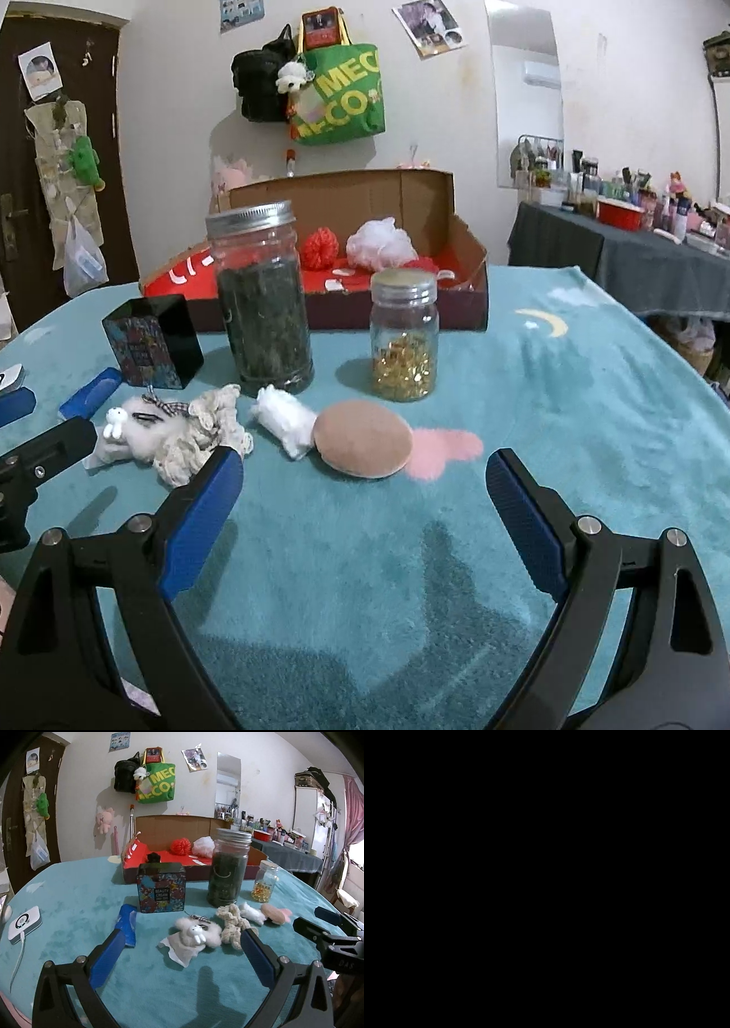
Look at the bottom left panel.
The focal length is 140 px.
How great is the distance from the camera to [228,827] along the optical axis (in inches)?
19.38

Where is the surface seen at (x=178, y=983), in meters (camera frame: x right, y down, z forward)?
(-0.003, 0.092, 0.116)

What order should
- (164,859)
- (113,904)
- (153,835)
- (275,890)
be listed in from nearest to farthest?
(113,904) < (275,890) < (164,859) < (153,835)

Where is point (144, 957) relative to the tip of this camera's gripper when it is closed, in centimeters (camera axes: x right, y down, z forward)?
(-4.2, 4.1, 0.9)

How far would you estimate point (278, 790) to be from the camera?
115.5cm

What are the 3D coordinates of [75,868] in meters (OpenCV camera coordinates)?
(-0.364, -0.076, 0.366)

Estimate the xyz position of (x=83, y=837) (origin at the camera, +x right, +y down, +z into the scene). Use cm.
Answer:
(-103.3, -54.8, 111.7)

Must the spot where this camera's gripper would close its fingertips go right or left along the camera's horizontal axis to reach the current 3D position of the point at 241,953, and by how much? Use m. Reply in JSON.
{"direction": "right", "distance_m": 0.072}

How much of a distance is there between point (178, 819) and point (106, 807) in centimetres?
106.1

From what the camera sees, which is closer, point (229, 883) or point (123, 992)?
point (123, 992)

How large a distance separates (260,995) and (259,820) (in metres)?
1.797

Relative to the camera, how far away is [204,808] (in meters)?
1.220

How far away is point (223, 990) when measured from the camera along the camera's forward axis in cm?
10.7

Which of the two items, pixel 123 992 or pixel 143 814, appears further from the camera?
pixel 143 814

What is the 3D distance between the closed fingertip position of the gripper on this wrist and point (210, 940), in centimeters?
4.1

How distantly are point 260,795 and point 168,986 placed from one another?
74.37 inches

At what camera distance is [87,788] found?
86.8cm

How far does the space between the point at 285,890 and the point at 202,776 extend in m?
1.347

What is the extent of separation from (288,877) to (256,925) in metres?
0.343

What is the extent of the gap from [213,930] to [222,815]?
1.454 metres

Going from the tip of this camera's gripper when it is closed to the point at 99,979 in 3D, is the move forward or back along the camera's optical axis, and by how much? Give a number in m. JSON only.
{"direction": "back", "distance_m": 0.072}

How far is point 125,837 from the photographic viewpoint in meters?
1.229

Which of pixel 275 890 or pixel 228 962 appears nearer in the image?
pixel 228 962

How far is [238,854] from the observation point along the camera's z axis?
183mm

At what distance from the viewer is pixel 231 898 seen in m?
0.220

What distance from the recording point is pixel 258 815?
1319mm

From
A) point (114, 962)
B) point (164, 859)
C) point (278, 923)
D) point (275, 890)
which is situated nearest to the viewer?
point (114, 962)
